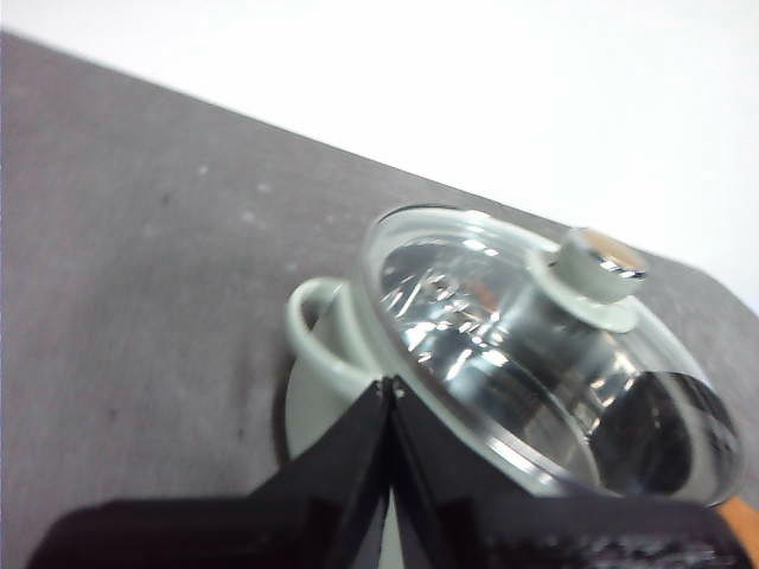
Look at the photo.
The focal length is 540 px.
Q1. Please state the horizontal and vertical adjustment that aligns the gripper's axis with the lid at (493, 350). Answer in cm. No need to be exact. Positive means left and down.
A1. -8, 12

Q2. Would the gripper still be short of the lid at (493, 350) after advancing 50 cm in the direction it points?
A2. no

